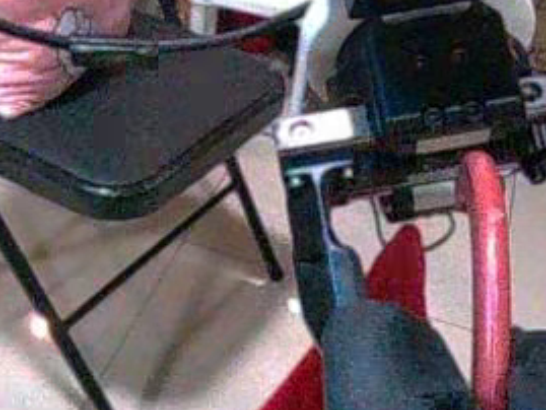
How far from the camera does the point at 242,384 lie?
1194mm

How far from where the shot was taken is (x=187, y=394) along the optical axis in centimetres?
117.4

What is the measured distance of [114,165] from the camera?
3.145ft

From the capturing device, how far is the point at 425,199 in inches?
8.94

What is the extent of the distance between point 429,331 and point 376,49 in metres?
0.119

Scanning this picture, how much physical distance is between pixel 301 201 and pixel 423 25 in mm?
51

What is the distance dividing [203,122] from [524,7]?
0.837m

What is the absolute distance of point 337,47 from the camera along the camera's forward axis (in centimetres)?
21.3

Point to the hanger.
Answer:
[484,262]

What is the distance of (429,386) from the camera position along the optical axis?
2.78 inches

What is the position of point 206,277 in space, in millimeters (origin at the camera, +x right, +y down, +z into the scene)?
(-105, 119, 1366)

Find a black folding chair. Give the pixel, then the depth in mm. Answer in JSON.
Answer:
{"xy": [114, 128], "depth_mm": 1002}

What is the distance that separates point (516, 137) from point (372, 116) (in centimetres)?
4.3

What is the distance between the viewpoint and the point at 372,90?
7.61 inches

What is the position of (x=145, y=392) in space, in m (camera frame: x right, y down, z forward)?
(-0.177, 0.265, 1.173)

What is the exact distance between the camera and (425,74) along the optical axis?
0.190 meters
